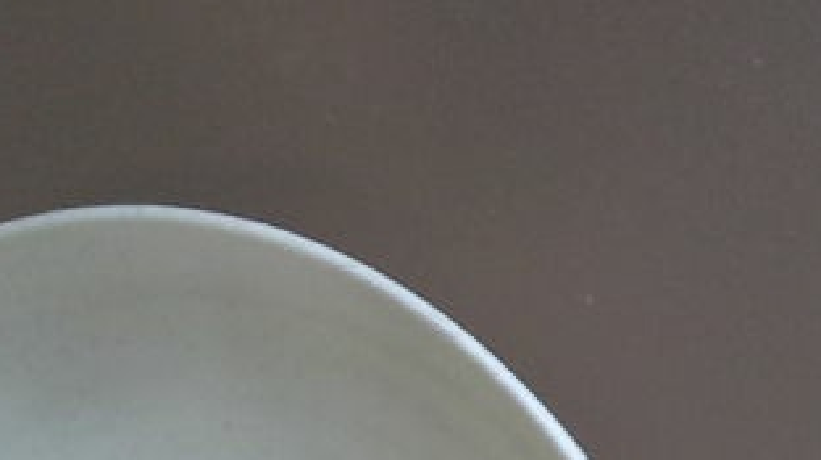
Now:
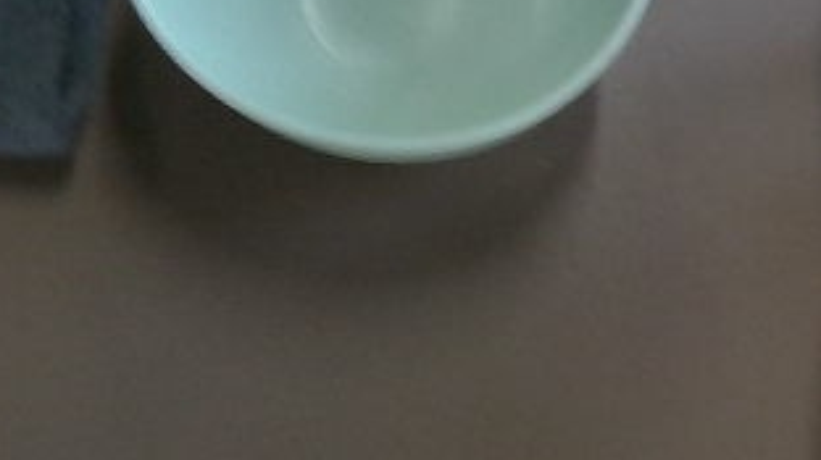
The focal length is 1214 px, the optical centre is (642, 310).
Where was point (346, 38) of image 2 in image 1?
out of view
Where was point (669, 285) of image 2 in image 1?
out of view
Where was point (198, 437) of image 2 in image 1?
out of view
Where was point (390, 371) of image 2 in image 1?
out of view
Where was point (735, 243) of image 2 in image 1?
out of view
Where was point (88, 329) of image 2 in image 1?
out of view
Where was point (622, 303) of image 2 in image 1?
out of view
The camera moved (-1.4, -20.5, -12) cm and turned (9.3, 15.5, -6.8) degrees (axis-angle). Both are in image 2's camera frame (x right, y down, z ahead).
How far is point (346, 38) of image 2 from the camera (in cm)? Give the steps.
Match in image 1: out of view, so can't triangulate
Depth ≈ 33.3 cm
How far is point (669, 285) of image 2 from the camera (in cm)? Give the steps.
Match in image 1: out of view, so can't triangulate
Depth ≈ 33.7 cm
